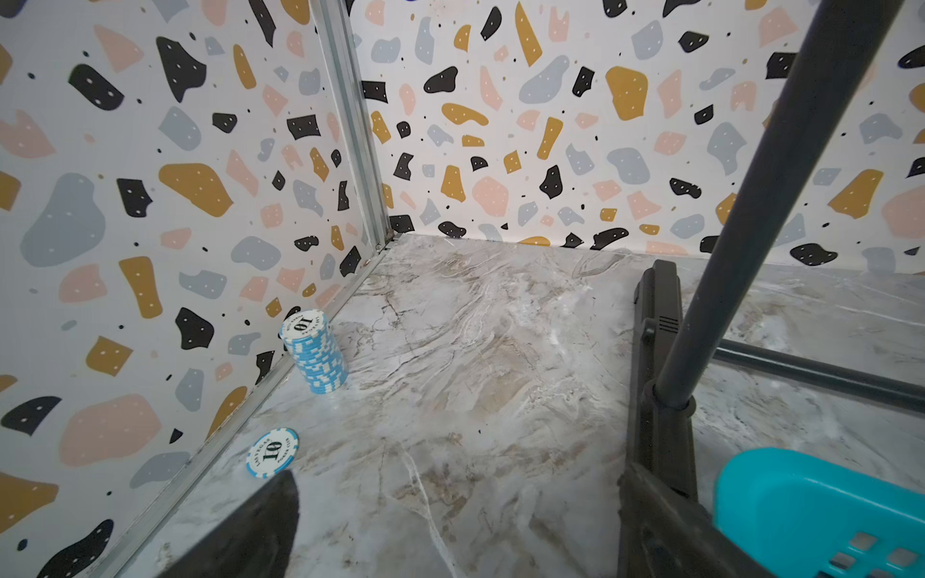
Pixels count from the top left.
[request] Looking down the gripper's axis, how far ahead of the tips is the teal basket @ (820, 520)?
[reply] Estimated 12 mm.
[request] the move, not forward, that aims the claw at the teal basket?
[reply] It needs 140 mm to the right and 38 mm down.
